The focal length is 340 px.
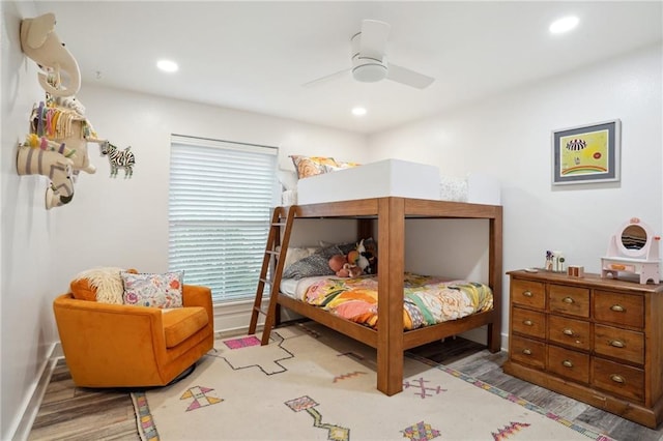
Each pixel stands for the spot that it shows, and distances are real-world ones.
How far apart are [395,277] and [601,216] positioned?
1.74 m

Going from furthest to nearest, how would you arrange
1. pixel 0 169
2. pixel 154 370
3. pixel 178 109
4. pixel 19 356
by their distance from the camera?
pixel 178 109, pixel 154 370, pixel 19 356, pixel 0 169

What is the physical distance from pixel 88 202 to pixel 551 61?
4.11m

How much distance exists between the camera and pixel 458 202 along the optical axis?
9.27 feet

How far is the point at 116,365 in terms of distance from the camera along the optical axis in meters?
2.24

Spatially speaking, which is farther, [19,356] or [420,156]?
[420,156]

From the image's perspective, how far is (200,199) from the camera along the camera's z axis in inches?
148

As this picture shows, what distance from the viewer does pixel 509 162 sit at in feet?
10.7

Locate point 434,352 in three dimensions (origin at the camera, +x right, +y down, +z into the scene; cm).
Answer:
(97, 124, 321)

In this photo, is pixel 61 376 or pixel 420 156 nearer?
pixel 61 376

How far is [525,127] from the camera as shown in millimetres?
3141

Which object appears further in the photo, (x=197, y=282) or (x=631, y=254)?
(x=197, y=282)

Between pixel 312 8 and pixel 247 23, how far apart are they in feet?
1.52

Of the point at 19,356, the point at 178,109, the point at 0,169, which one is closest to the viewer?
the point at 0,169

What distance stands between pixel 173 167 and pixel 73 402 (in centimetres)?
224

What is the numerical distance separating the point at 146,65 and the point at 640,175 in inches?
153

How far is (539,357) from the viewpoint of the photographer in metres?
2.55

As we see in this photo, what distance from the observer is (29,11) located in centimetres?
189

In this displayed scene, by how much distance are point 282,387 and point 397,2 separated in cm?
262

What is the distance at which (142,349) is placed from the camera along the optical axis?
223 centimetres

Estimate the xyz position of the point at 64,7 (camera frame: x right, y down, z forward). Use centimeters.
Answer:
(-161, -128, 205)

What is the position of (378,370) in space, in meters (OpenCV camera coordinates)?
(0.33, 1.06, 2.41)

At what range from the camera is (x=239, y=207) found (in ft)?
13.1
